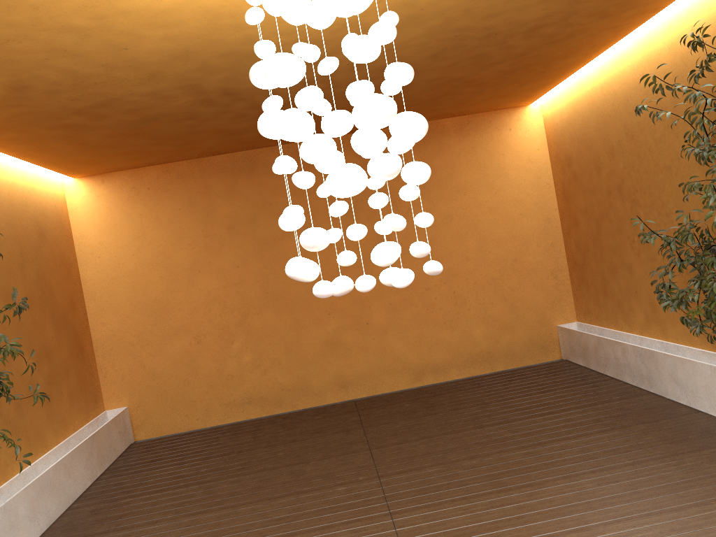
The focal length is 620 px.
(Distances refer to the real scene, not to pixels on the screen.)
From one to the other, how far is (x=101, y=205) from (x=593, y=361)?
5.58 metres

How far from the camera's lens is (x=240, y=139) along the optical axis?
6370 millimetres

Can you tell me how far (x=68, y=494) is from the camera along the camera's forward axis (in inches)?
201

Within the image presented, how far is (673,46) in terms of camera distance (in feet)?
15.3

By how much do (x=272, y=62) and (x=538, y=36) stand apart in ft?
10.6

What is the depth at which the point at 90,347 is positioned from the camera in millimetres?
6804

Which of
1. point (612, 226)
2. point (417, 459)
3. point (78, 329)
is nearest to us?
point (417, 459)

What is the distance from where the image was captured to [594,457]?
164 inches

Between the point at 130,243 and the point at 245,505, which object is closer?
the point at 245,505

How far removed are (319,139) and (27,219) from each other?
4423mm

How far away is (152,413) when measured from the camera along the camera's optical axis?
6949mm

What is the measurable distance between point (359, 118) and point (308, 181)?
0.27m

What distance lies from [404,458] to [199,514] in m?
1.56

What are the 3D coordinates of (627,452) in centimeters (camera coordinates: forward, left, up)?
(415, -180, -123)

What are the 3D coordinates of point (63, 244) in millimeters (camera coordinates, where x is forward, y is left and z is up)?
(6558, 3117, 255)

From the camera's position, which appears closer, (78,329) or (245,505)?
(245,505)

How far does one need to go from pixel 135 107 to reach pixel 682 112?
412 centimetres

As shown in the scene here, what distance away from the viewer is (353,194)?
2.22 meters

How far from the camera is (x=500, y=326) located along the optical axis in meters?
7.24

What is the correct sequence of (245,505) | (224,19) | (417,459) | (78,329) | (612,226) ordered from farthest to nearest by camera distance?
1. (78,329)
2. (612,226)
3. (417,459)
4. (245,505)
5. (224,19)

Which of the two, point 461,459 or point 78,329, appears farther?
point 78,329

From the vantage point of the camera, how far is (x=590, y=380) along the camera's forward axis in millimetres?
6095

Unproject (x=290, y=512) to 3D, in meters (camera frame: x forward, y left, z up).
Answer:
(4.13, 0.45, -1.63)
